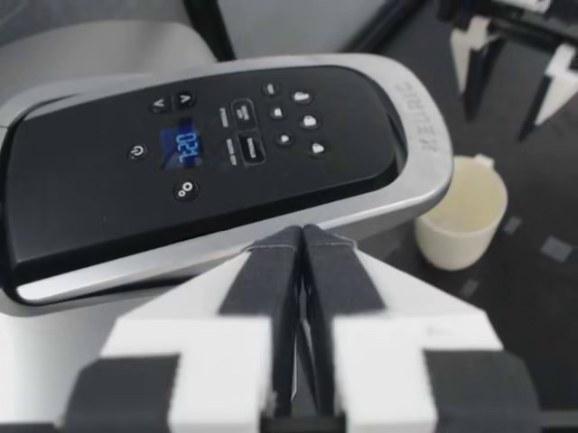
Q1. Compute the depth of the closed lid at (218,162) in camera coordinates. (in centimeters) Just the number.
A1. 25.1

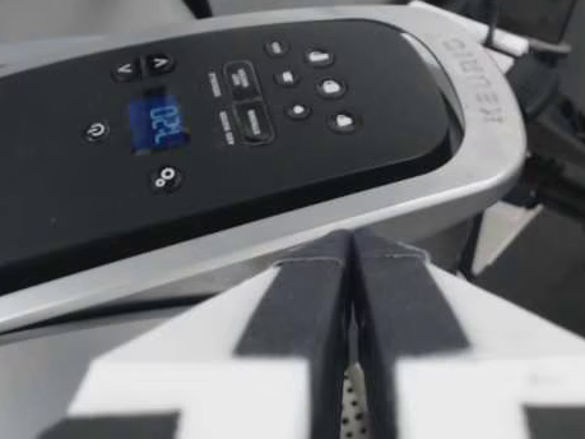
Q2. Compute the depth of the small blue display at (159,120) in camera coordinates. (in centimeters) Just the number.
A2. 26.8

